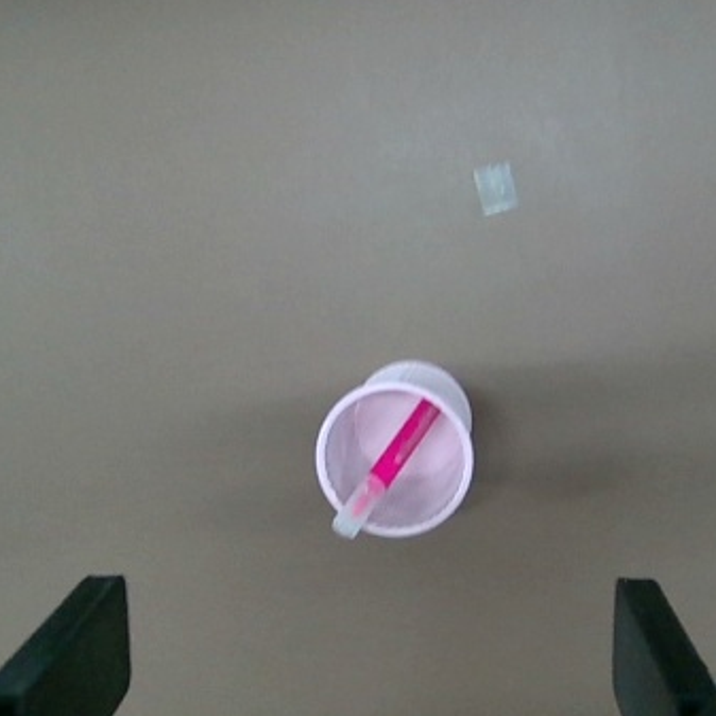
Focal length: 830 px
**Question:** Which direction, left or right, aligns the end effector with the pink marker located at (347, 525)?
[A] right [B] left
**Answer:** [B] left

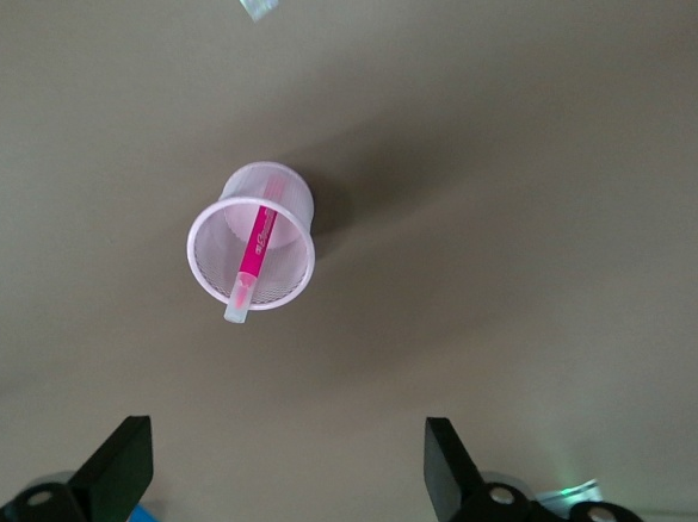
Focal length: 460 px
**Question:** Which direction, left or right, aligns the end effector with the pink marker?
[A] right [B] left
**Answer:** [B] left

